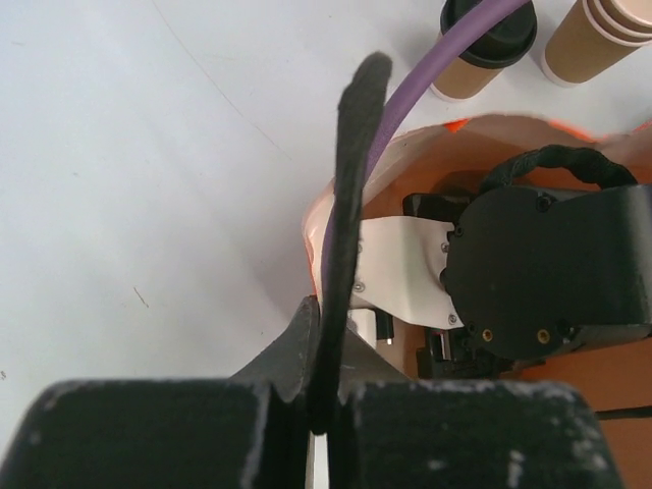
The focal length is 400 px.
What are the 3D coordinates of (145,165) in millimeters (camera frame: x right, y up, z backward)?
(-190, 85, -408)

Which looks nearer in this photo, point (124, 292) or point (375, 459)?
point (375, 459)

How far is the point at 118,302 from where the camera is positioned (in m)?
0.385

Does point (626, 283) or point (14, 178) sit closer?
point (626, 283)

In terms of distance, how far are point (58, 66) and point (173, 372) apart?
0.342m

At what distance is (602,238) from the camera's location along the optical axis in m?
0.113

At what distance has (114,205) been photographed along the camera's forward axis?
1.311ft

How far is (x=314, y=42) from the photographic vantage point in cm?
44.6

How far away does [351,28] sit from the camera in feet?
1.486

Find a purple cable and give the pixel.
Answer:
(408, 102)

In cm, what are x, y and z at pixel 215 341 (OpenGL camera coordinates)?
(-11.1, -9.1, -38.6)

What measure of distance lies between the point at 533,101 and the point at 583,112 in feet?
0.199

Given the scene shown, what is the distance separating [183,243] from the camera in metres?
0.399

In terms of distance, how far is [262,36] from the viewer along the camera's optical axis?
0.442 metres

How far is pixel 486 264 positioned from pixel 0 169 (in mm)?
466

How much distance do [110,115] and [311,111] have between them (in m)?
0.211

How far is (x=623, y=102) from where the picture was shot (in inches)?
18.24

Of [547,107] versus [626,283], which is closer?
[626,283]
